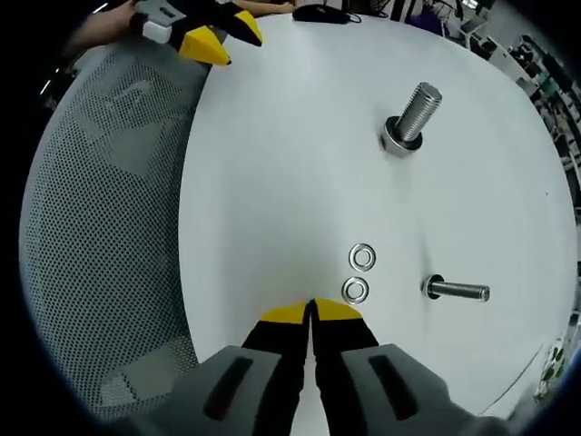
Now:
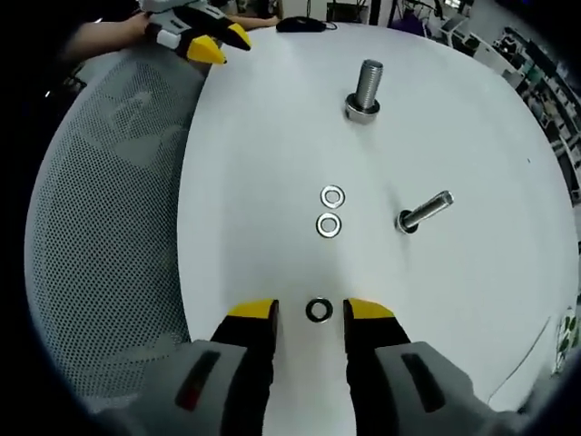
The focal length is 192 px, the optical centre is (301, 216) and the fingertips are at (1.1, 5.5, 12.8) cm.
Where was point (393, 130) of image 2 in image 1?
[431, 167]
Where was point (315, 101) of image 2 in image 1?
[343, 118]
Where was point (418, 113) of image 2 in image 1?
[454, 144]
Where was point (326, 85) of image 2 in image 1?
[355, 96]
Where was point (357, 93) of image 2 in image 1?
[401, 119]
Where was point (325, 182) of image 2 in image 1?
[355, 237]
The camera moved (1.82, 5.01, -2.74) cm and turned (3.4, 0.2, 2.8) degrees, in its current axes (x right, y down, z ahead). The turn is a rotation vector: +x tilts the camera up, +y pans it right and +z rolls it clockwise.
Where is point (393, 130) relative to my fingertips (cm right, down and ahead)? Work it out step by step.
In image 1: (431, 167)
Lens distortion: too large to triangulate
Estimated depth ≈ 17.3 cm
Right of the camera ≈ 9.8 cm
Down from the camera ≈ -9.3 cm
Offset = (right, down, depth) - fingertips = (9.8, -9.3, 17.3) - (1.1, 5.5, 12.8) = (8.7, -14.8, 4.5) cm
Between the fingers? no
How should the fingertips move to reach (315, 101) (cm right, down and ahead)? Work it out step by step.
In image 1: (343, 118)
Lens distortion: too large to triangulate
Estimated depth ≈ 19.1 cm
Right of the camera ≈ 1.6 cm
Down from the camera ≈ -13.3 cm
Offset = (right, down, depth) - fingertips = (1.6, -13.3, 19.1) - (1.1, 5.5, 12.8) = (0.5, -18.8, 6.3) cm
Between the fingers? no
